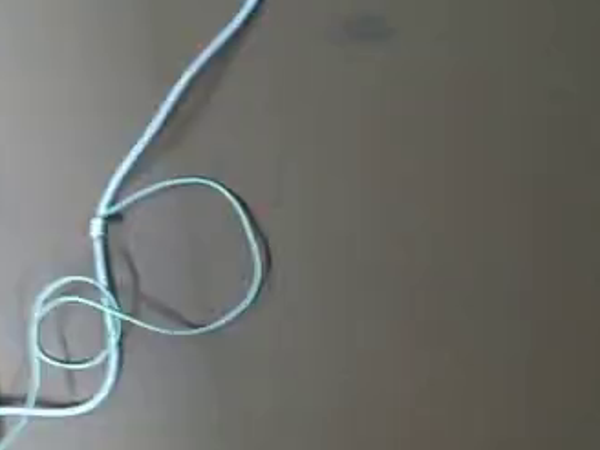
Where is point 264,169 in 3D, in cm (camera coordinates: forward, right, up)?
(59.6, -3.1, 4.5)

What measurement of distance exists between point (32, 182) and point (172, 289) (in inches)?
5.97

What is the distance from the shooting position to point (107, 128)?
59.2 centimetres

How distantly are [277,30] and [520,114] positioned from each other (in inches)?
8.15

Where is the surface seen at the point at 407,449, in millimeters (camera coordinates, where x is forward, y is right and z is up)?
(614, 93, -197)

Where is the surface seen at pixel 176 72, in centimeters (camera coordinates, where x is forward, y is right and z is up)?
(59.0, -10.2, 12.5)

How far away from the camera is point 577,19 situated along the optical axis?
0.590m

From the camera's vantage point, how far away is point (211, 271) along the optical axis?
0.602 metres

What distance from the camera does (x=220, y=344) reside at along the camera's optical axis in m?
0.606

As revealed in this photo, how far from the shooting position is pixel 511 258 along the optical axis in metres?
0.603

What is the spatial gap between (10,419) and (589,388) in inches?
20.06

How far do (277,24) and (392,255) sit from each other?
0.689 ft

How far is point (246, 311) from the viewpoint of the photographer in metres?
0.605

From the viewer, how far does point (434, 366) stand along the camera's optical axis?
0.609 m

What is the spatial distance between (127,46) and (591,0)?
0.370 m

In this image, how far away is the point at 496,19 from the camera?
0.590 metres

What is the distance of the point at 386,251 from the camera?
1.974 ft

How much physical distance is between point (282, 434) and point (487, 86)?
337 millimetres
